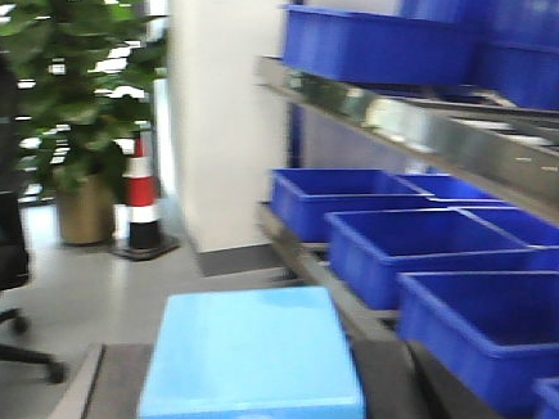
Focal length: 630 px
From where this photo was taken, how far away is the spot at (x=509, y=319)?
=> 1.61 m.
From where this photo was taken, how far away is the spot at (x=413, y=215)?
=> 1.92 m.
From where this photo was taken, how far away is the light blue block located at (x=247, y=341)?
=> 0.10 m.
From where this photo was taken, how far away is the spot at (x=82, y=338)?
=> 2.14 m.
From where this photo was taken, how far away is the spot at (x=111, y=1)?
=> 2.67 m.
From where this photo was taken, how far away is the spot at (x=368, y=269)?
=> 1.64 m.
